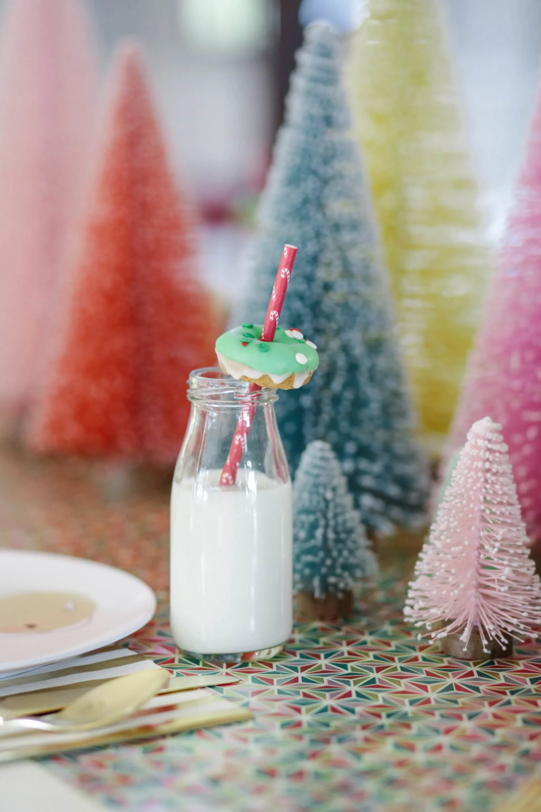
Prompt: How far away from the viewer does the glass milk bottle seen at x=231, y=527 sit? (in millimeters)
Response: Around 663 mm.

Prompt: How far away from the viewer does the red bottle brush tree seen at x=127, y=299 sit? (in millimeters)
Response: Around 1000 mm.

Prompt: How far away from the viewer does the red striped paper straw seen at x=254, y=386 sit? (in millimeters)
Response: Around 674 mm.

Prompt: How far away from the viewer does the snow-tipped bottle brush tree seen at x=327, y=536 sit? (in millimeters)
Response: Around 733 mm.

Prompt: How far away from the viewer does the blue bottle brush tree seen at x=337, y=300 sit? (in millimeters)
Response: Around 821 mm.

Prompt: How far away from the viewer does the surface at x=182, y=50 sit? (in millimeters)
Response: Around 1171 mm.

